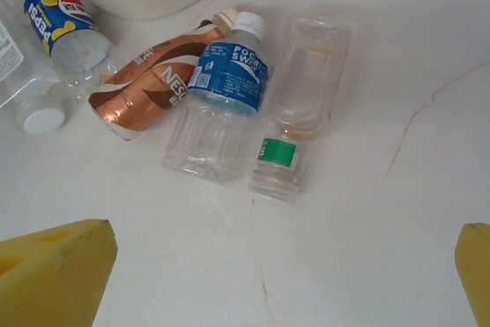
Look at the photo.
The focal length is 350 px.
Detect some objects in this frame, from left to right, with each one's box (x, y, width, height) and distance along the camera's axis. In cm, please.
1. clear bottle white cap: [16, 96, 49, 39], 34.5 cm
2. brown Nescafe bottle: [89, 8, 148, 132], 30.6 cm
3. clear bottle white cap: [233, 11, 31, 29], 32.0 cm
4. clear plastic tray: [249, 13, 101, 191], 33.7 cm

